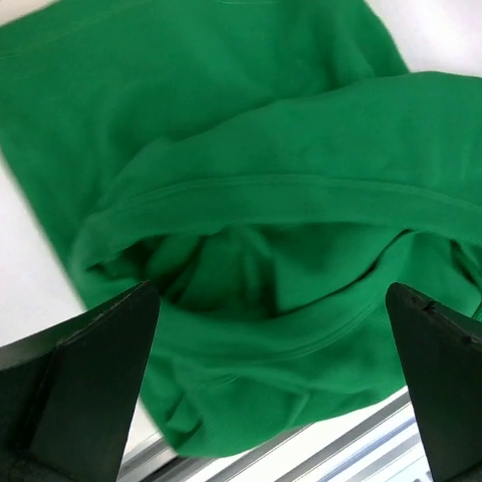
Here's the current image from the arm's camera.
[INFO] measured depth of the green garment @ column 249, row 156: 188 mm
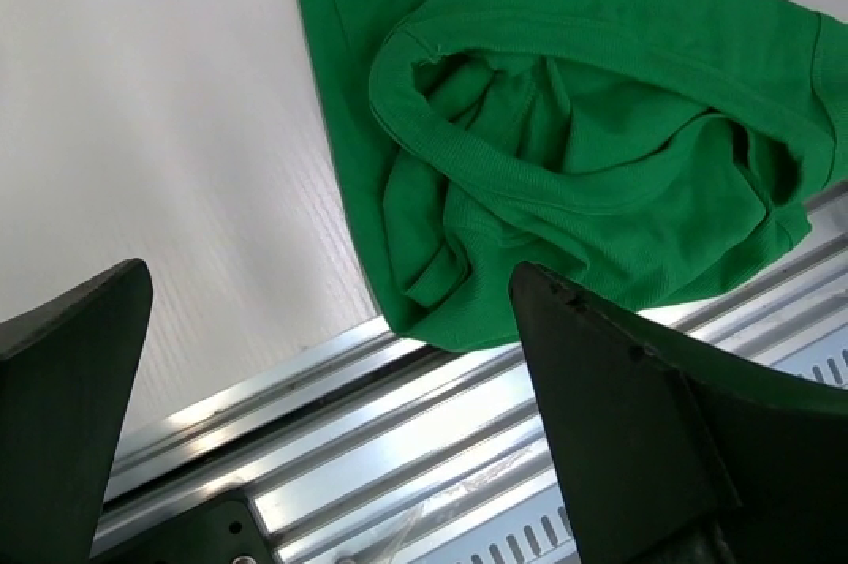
[INFO] measured depth of the green garment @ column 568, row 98: 310 mm
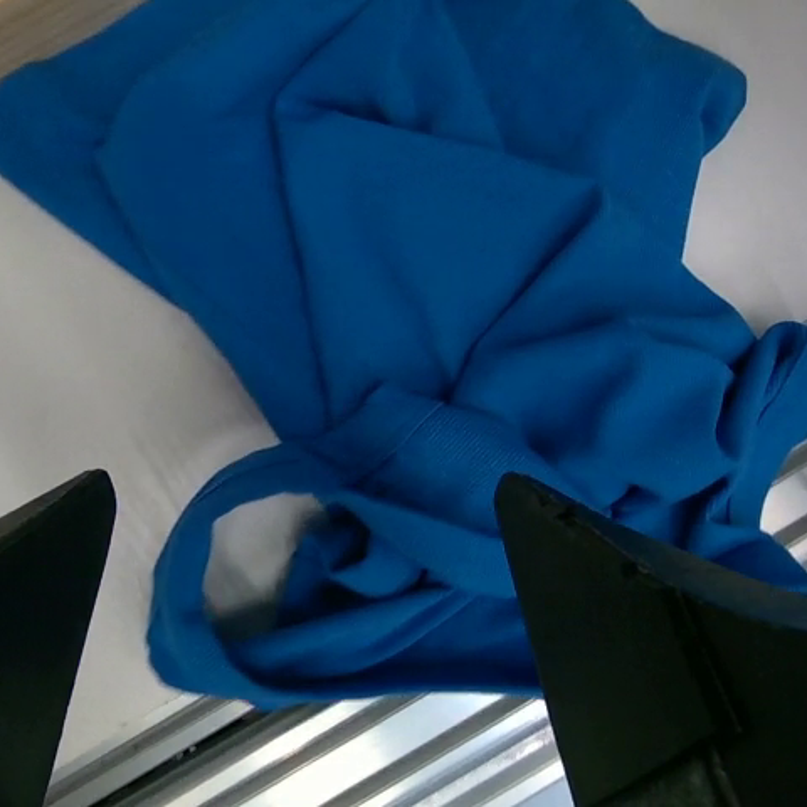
[INFO] measured depth of the blue cloth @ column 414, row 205: 250 mm
